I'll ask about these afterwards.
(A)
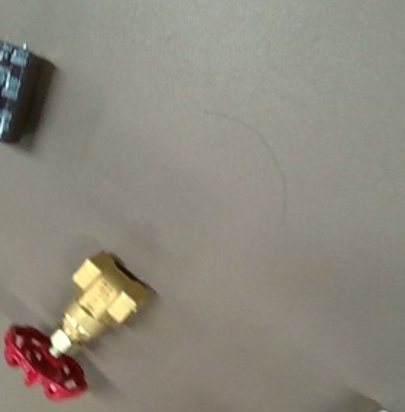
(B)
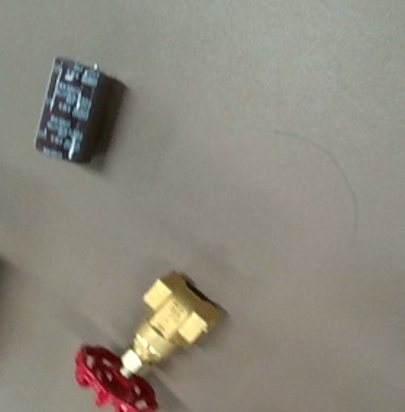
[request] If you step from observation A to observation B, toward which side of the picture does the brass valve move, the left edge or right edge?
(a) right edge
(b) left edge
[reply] a
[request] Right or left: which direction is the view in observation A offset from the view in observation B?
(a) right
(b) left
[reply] a
